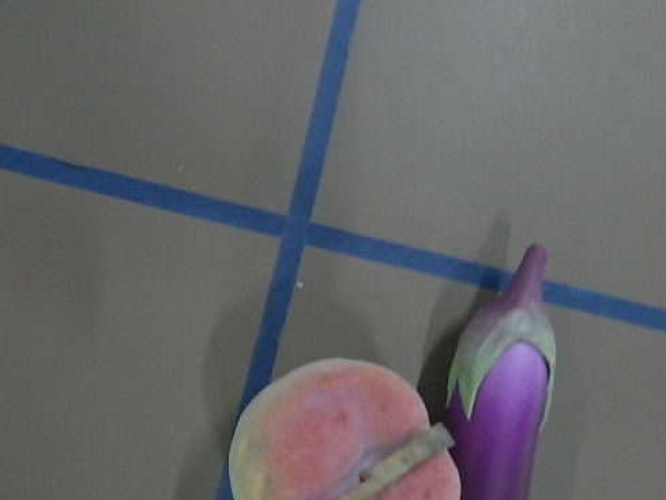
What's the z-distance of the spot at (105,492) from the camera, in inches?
about 9.9in

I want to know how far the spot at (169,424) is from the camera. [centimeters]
about 25.6cm

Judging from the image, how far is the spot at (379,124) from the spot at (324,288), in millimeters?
about 75mm

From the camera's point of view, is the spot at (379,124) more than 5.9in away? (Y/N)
Y

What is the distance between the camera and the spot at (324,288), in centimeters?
about 26.9cm

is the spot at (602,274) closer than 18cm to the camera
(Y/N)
N

